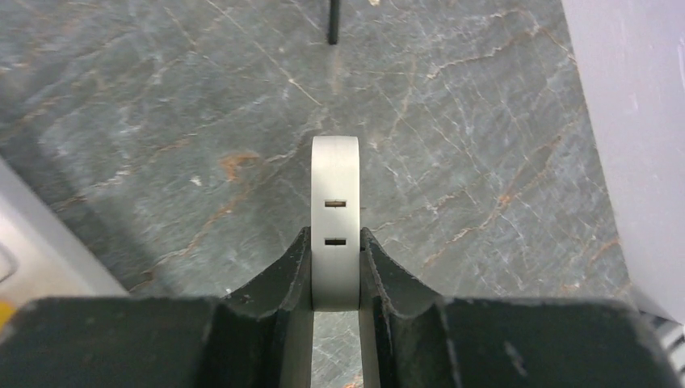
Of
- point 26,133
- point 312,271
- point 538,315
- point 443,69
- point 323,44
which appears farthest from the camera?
point 443,69

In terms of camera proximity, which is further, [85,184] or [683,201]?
[683,201]

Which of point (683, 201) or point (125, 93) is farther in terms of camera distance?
point (683, 201)

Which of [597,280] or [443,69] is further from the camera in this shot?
[597,280]

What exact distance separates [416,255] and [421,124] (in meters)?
0.082

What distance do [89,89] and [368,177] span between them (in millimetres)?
146

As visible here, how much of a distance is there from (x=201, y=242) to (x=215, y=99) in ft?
0.240

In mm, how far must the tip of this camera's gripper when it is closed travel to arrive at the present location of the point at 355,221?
35

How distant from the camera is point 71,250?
0.143 meters

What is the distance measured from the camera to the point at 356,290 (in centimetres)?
11.6

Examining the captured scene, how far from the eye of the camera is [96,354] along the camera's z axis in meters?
0.031

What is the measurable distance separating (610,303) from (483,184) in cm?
21.4

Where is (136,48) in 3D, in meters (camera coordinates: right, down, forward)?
(-0.097, -0.070, 0.165)

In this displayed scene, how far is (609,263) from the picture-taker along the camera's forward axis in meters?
0.283

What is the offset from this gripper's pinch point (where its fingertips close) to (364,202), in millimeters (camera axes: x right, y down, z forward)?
(16, -12, 58)

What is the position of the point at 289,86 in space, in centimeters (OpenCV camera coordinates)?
(-2.8, -5.9, 19.0)

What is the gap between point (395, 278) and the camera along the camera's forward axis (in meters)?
0.091

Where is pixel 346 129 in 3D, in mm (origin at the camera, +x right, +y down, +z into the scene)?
(3, -38, 202)

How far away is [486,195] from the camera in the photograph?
23.8cm

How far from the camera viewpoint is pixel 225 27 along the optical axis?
6.99 inches

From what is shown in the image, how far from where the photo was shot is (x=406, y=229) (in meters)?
0.218

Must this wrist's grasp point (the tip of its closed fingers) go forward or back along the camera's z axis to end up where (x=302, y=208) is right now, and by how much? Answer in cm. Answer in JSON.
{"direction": "forward", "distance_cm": 4.6}

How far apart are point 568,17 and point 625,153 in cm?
11.9

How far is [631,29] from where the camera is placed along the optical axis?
25.3 cm

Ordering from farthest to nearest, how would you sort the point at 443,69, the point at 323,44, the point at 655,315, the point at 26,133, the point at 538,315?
the point at 655,315 → the point at 443,69 → the point at 323,44 → the point at 26,133 → the point at 538,315

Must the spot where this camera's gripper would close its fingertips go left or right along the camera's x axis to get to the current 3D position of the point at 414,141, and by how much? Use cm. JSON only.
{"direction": "right", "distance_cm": 4.8}

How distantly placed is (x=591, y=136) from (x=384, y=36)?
0.613ft
